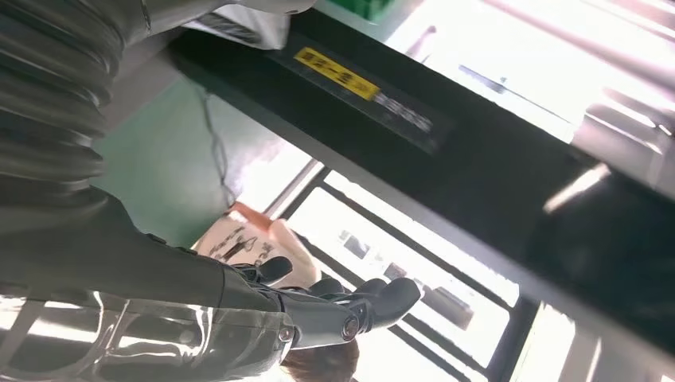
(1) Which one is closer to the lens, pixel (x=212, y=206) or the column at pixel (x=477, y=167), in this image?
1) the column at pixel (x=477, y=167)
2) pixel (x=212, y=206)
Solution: 1) the column at pixel (x=477, y=167)
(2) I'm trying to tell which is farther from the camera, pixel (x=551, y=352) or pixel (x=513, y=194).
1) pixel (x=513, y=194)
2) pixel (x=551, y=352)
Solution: 2) pixel (x=551, y=352)
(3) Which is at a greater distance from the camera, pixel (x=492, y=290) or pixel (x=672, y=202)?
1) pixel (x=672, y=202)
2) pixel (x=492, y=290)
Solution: 2) pixel (x=492, y=290)
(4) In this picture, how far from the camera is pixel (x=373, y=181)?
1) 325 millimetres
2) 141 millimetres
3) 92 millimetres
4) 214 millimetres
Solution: 1) 325 millimetres
